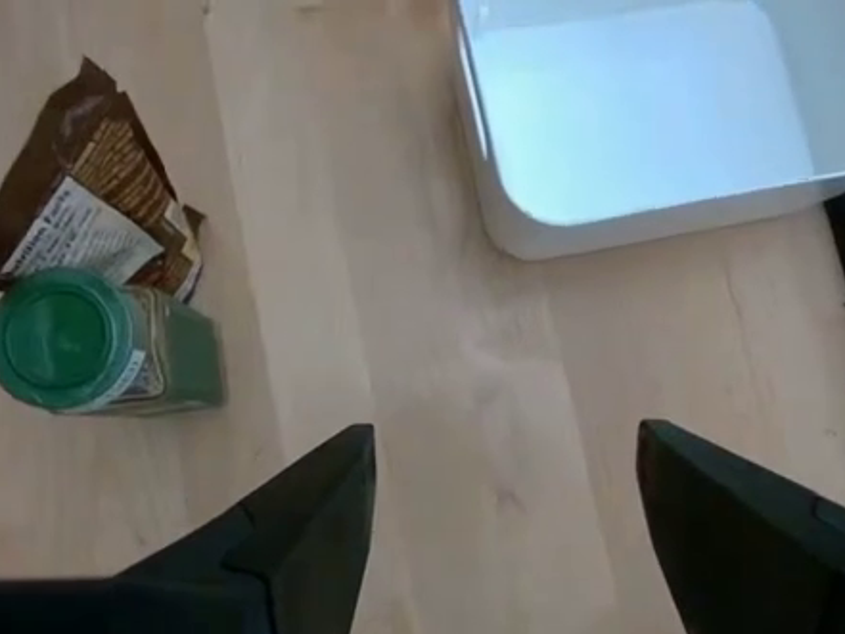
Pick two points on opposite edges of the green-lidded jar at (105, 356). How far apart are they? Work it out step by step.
Actual span ≈ 4.1 cm
Edges: (104, 412), (107, 281)
Apparent span = √((107 - 104)² + (412 - 281)²) = 131 px
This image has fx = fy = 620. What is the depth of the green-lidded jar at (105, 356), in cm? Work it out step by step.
Distance = focal length × actual span / apparent span = 620 × 4.1 / 131 = 19.4 cm
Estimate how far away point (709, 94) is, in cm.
32.5
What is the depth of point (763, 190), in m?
0.240
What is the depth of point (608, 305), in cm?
31.1
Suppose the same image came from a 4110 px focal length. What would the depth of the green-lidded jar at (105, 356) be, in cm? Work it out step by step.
Distance = focal length × actual span / apparent span = 4110 × 4.1 / 131 = 128.6 cm
